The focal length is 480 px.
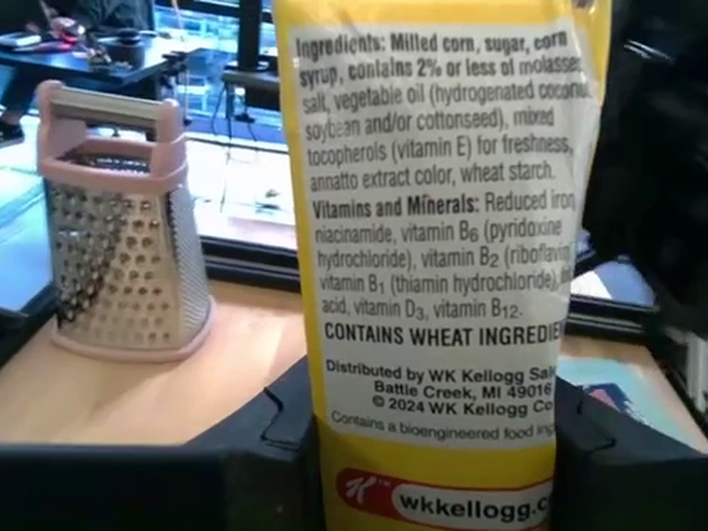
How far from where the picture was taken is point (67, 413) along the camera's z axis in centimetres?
41.4

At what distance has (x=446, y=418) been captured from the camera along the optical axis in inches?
2.49

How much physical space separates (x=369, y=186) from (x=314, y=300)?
0.018 m

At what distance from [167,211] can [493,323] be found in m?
0.409

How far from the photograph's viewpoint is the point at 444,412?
0.063 meters

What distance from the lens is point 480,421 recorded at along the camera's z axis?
0.205 ft

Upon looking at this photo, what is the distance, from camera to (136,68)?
1725mm

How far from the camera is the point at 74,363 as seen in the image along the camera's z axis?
1.523 feet

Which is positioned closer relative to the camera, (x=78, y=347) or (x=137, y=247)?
(x=137, y=247)

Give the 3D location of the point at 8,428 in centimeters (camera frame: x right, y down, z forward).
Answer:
(-28.6, 13.5, 39.4)

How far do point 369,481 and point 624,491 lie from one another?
0.033 metres

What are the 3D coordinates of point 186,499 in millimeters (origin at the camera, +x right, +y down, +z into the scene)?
(-13, 18, 36)

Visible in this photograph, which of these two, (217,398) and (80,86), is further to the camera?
(80,86)

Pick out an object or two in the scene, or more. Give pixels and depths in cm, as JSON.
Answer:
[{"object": "grater", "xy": [121, 235], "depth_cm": 42.5}]

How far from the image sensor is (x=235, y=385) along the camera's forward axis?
18.46 inches

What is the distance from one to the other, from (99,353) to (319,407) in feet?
1.559

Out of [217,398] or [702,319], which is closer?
[702,319]

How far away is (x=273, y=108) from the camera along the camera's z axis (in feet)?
3.328
